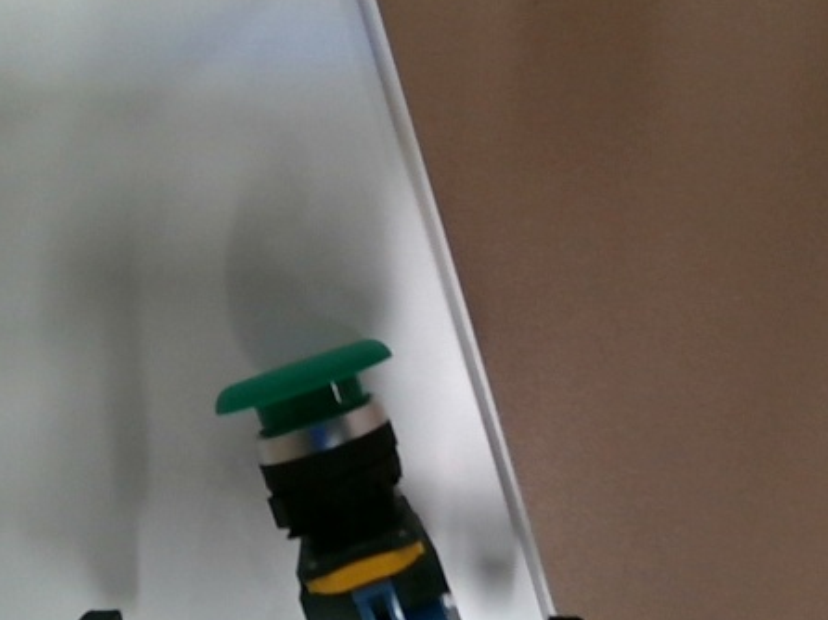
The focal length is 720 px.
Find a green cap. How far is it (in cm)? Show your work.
Pixel: (316, 388)
Endpoints: (297, 363), (317, 423)
Size in the image = √((317 − 297)² + (423 − 363)²) = 63 px
Physical size ≈ 1.3 cm
Depth = focal length × physical size ÷ size in the image = 720 × 1.3 ÷ 63 = 14.9 cm
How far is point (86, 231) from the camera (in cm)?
18.0
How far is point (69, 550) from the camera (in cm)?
18.1
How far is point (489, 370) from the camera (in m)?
0.25
